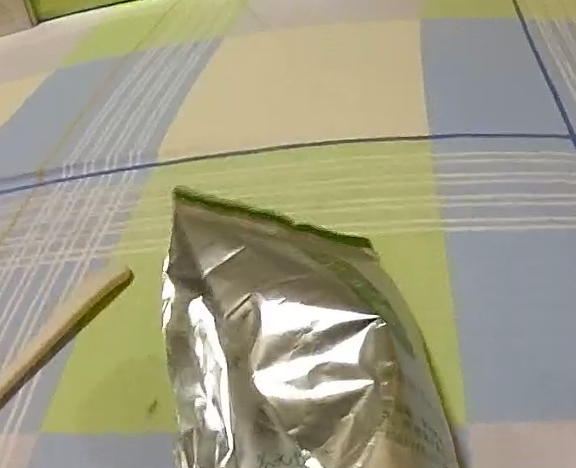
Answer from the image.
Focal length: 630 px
Which is nearer to the camera, would you say: pixel (x=397, y=8) or pixel (x=423, y=202)?
Answer:
pixel (x=423, y=202)
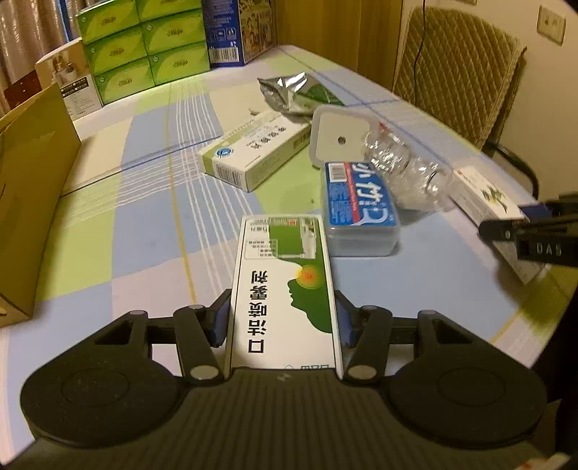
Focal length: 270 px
Which is nearer to the camera, would you say: pixel (x=349, y=20) or pixel (x=339, y=109)?
Answer:
pixel (x=339, y=109)
